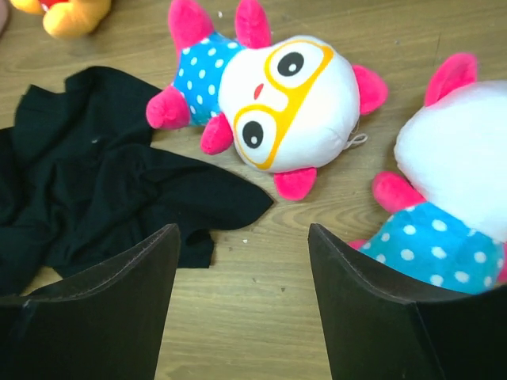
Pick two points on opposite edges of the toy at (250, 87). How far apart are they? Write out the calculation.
Real span: about 18.8 cm
Edge pixels: (176, 48), (356, 144)
Span in the image = sqrt((356 - 176)^2 + (144 - 48)^2) = 204 px
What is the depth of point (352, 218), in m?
0.285
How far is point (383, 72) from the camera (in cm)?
28.2
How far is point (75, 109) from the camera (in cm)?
36.8
